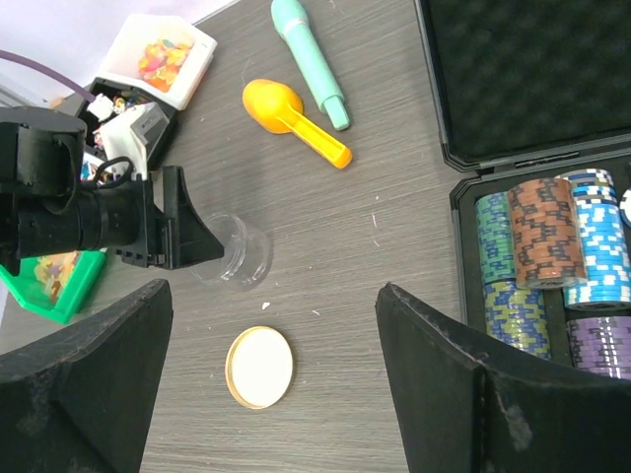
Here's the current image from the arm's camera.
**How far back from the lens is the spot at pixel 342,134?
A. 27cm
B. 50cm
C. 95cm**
B. 50cm

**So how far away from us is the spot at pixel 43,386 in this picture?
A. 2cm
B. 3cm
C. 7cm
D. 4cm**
C. 7cm

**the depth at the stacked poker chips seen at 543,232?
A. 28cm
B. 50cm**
A. 28cm

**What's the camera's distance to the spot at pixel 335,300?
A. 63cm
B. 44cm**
B. 44cm

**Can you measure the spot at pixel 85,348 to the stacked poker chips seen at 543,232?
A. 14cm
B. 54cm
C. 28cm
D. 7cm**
C. 28cm

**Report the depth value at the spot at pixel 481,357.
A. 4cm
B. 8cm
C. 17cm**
B. 8cm

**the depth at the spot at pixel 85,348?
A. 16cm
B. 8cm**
B. 8cm

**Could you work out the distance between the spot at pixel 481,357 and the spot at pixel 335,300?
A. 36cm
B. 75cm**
A. 36cm

